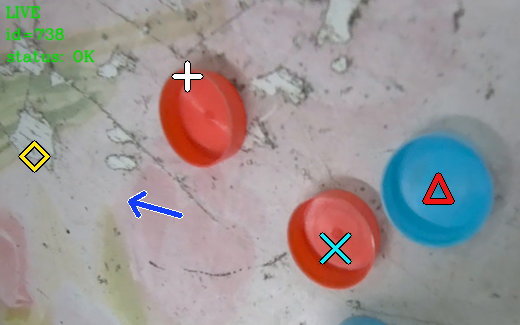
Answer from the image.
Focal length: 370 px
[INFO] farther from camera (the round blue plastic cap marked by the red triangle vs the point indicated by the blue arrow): point indicated by the blue arrow
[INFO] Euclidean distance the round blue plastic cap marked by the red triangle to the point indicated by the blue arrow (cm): 11.6
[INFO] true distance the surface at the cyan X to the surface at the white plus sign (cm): 6.5
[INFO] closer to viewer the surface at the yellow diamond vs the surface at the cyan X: surface at the cyan X
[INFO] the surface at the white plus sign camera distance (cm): 11.9
